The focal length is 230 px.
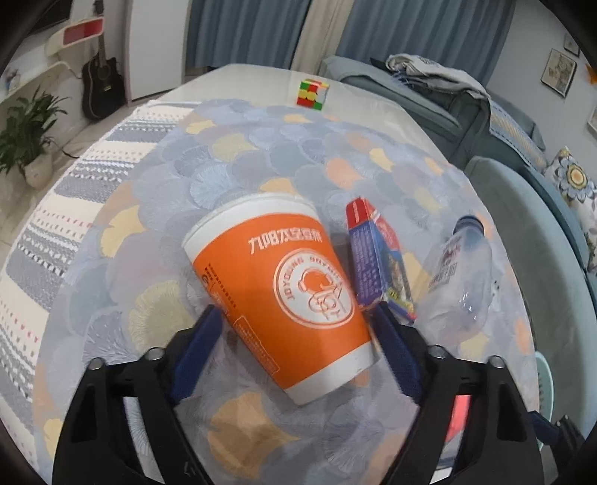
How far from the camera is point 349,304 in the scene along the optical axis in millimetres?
110

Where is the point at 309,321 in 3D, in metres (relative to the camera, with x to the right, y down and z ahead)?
(0.005, 0.033, 0.098)

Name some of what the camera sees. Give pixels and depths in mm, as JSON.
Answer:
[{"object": "worktop", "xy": [261, 149], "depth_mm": 250}]

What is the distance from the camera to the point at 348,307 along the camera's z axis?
108 mm

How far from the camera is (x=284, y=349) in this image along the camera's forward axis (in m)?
0.10

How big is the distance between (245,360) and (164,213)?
0.449 ft

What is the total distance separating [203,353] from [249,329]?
0.03 meters

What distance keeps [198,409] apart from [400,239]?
0.739 ft

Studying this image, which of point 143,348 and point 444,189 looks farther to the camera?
point 444,189

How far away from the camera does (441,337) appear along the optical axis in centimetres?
14.2

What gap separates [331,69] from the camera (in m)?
0.95

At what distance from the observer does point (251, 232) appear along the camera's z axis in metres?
0.12

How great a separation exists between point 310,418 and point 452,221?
294 mm

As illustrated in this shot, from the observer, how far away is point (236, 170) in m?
0.22

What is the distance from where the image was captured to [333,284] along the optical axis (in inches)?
4.49

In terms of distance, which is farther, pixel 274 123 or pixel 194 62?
pixel 194 62

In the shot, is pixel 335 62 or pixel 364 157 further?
pixel 335 62

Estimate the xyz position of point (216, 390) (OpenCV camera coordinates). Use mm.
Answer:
(-48, 84, 109)
